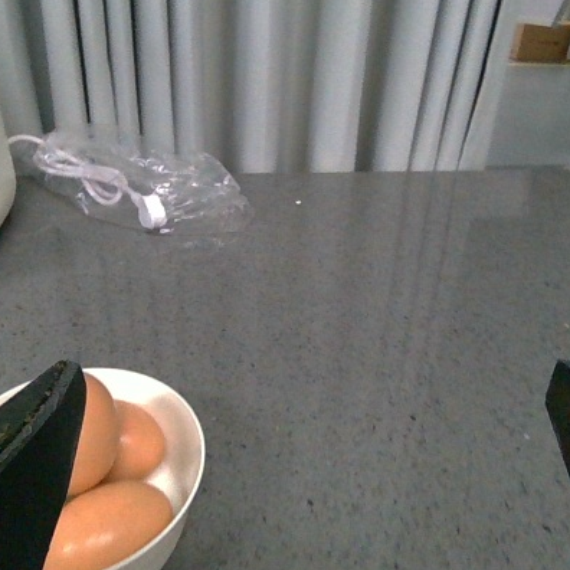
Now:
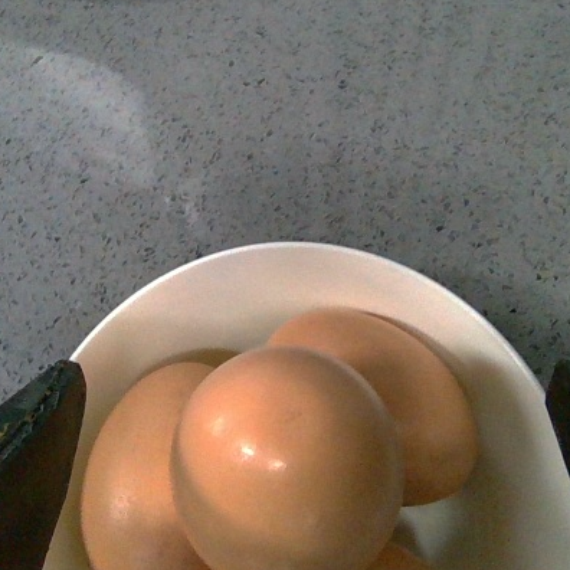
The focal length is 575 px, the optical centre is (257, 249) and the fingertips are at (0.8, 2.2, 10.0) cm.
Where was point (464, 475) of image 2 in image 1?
[159, 453]
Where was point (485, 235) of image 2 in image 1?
[164, 374]
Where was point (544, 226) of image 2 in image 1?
[193, 364]
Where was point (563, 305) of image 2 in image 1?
[207, 394]
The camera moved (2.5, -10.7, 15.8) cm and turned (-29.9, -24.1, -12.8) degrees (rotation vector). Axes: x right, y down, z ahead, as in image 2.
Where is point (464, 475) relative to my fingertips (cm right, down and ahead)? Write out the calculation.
Match in image 1: (159, 453)
Lens distortion: small
Without the rotation = (159, 453) rotated by (29.9, 24.1, 12.8) degrees = (400, 144)
Shift in y = 144 − 475 = -331 px
Pixels from centre = 144 − 249 = -105 px
Depth = (focal length × move down − pixels from centre × move ahead) ÷ shift = (575 × (-10.7) − (-105) × 15.8) ÷ (-331) = (-6152.5 − (-1659)) ÷ (-331) = -4493.5 ÷ (-331) = 13.6 cm
Right of the camera = (x − centre x) × depth ÷ focal length = (464 − 257) × 13.6 ÷ 575 = 4.9 cm
Down from the camera = (y − centre y) × depth ÷ focal length = (475 − 249) × 13.6 ÷ 575 = 5.3 cm
From the fingertips = (right, down, depth) − fingertips = (4.9, 5.3, 13.6) − (0.8, 2.2, 10.0) = (4.1, 3.1, 3.6) cm
Between the fingers? no
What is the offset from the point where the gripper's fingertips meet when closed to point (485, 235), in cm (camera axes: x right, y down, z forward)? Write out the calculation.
Match in image 1: (164, 374)
Lens distortion: small
Without the rotation = (164, 374) rotated by (29.9, 24.1, 12.8) degrees = (424, 67)
Shift in y = 67 − 235 = -168 px
Pixels from centre = 67 − 249 = -182 px
Depth = (focal length × move down − pixels from centre × move ahead) ÷ shift = (575 × (-10.7) − (-182) × 15.8) ÷ (-168) = (-6152.5 − (-2875.6)) ÷ (-168) = -3276.9 ÷ (-168) = 19.5 cm
Right of the camera = (x − centre x) × depth ÷ focal length = (485 − 257) × 19.5 ÷ 575 = 7.7 cm
Down from the camera = (y − centre y) × depth ÷ focal length = (235 − 249) × 19.5 ÷ 575 = -0.5 cm
From the fingertips = (right, down, depth) − fingertips = (7.7, -0.5, 19.5) − (0.8, 2.2, 10.0) = (6.9, -2.7, 9.5) cm
Between the fingers? no
